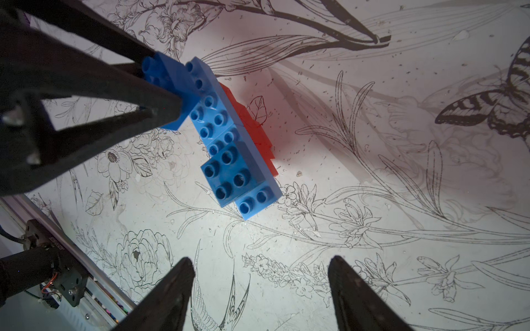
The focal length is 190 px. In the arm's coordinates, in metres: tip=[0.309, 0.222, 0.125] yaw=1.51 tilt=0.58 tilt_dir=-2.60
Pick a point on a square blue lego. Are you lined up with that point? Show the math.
Square blue lego: at (232, 173)
Where the gripper would land: (299, 212)
Error right in the picture ≈ -0.028 m
Error up in the picture ≈ 0.044 m
Picture right, in the arm's axes = (cos(yaw), sin(yaw)) = (cos(1.51), sin(1.51)) = (0.061, 0.998)
Picture up, in the arm's axes = (-sin(yaw), cos(yaw)) = (-0.998, 0.061)
Move = error right × picture right + error up × picture up = -0.028 × (0.061, 0.998) + 0.044 × (-0.998, 0.061) = (-0.046, -0.025) m
Goal = tip + move = (0.309, 0.222) + (-0.046, -0.025) = (0.263, 0.197) m
Length of the move = √((-0.046)² + (-0.025)²) = 0.052 m
Lined up (within 0.02 m)? 0.052 ≥ 0.02, so no
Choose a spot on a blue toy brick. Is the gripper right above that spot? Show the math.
Blue toy brick: at (260, 198)
Where the gripper would land: (299, 212)
Error right in the picture ≈ -0.014 m
Error up in the picture ≈ 0.027 m
Picture right, in the arm's axes = (cos(yaw), sin(yaw)) = (cos(1.51), sin(1.51)) = (0.061, 0.998)
Picture up, in the arm's axes = (-sin(yaw), cos(yaw)) = (-0.998, 0.061)
Move = error right × picture right + error up × picture up = -0.014 × (0.061, 0.998) + 0.027 × (-0.998, 0.061) = (-0.028, -0.012) m
Goal = tip + move = (0.309, 0.222) + (-0.028, -0.012) = (0.281, 0.210) m
Length of the move = √((-0.028)² + (-0.012)²) = 0.030 m
Lined up (within 0.02 m)? 0.030 ≥ 0.02, so no
